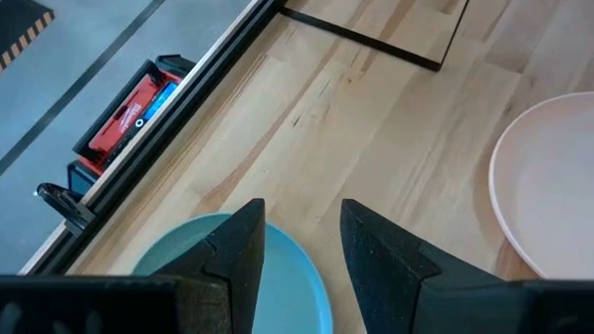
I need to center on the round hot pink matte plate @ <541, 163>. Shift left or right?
Looks like right.
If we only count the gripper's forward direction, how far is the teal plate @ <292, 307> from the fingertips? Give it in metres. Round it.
0.11 m in the pointing direction.
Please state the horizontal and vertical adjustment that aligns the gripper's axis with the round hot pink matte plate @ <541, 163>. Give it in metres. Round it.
You'd move 0.22 m to the right and 0.04 m down.
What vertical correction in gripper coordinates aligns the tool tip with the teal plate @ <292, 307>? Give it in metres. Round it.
In the gripper's own frame, the vertical correction needed to align with the teal plate @ <292, 307> is 0.15 m down.
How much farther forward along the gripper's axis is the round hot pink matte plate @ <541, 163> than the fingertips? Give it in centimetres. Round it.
16 cm ahead.
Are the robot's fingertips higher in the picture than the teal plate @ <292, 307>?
Yes.
